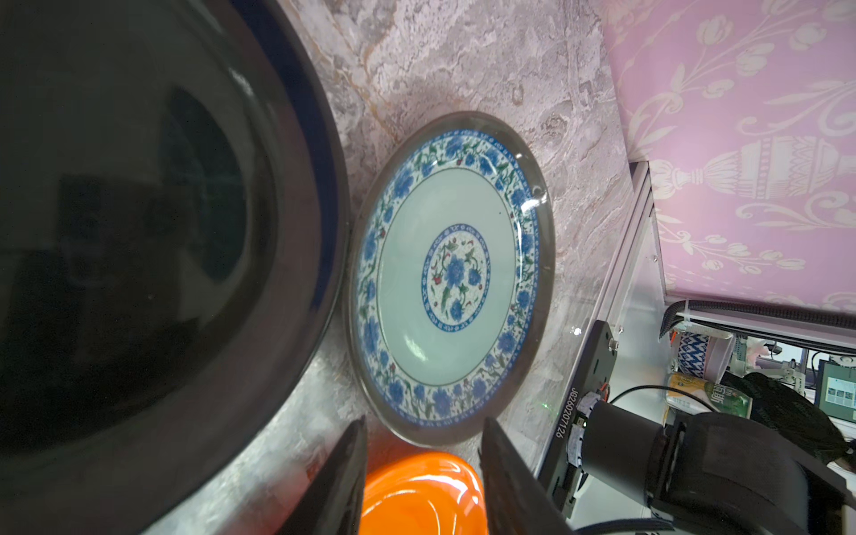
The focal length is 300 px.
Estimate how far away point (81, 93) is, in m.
0.068
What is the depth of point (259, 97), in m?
0.084
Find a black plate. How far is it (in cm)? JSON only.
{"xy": [174, 183], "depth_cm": 8.0}
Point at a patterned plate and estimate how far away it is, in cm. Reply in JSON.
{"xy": [450, 279], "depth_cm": 15.8}
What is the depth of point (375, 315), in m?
0.128
